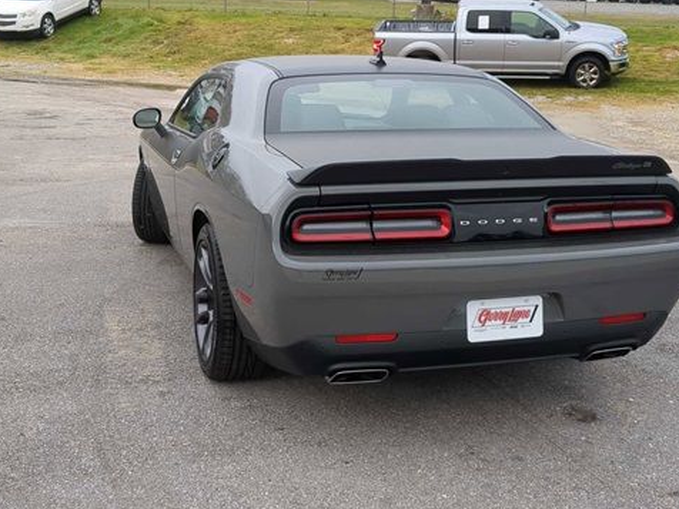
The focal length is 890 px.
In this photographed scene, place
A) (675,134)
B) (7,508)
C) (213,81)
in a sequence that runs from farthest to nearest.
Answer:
(675,134)
(213,81)
(7,508)

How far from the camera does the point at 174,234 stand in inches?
211

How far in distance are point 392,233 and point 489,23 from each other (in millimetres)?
15179

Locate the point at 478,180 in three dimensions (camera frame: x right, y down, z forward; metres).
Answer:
(0.55, -0.29, 3.50)

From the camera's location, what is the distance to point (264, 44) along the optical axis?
23479 mm

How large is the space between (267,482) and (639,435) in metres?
1.63

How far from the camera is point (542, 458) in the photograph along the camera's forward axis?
3.63 meters

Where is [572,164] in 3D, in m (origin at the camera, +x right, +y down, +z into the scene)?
(0.93, -0.36, 3.57)

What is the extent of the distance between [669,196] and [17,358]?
10.6 feet

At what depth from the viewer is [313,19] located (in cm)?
2585

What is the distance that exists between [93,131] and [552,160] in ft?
33.2

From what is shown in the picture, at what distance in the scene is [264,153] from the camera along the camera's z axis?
3923mm

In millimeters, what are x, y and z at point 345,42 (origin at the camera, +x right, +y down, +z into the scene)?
(167, -5529, 23065)

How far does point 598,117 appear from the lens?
15.6 m

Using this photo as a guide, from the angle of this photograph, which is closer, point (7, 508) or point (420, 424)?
point (7, 508)

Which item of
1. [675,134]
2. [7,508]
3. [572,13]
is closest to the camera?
[7,508]

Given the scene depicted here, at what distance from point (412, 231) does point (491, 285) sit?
0.37 metres

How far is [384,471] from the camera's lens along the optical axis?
11.5 feet

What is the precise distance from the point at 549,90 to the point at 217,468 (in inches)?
622

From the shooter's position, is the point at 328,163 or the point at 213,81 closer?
the point at 328,163

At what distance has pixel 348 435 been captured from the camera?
381cm

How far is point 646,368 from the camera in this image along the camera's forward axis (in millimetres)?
4611

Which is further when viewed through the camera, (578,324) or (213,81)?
(213,81)
